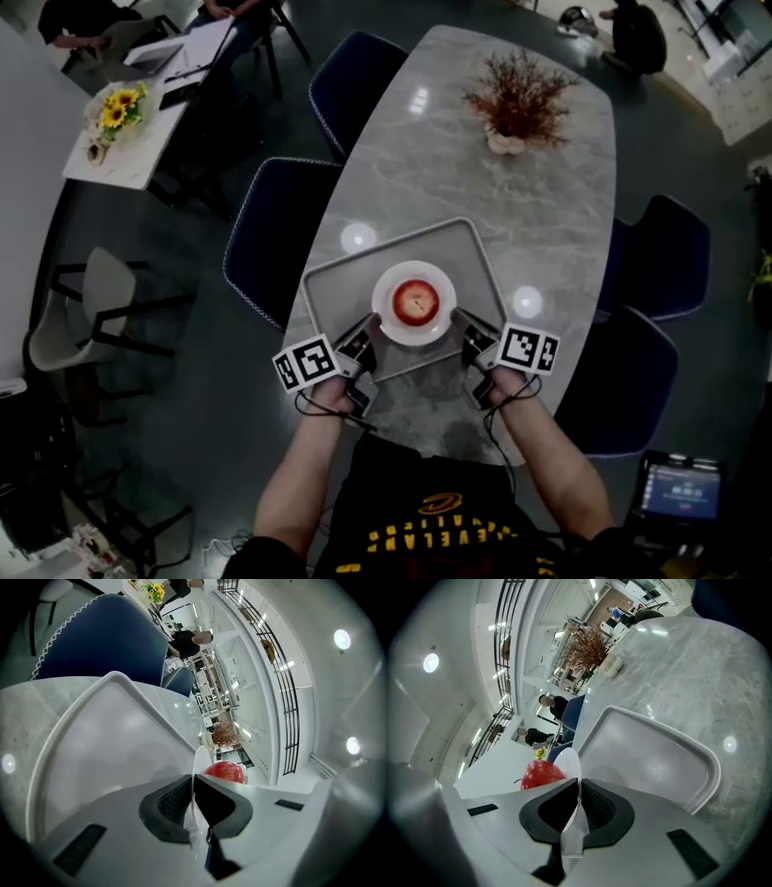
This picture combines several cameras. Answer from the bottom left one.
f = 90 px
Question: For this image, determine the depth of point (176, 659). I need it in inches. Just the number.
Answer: 85.4

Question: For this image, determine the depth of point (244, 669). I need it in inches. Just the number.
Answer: 111.9

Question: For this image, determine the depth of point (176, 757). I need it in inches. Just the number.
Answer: 9.7

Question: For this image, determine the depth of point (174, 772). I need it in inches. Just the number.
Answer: 8.5

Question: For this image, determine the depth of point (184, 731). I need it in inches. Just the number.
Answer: 15.4

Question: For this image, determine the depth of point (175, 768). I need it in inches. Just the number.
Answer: 9.0

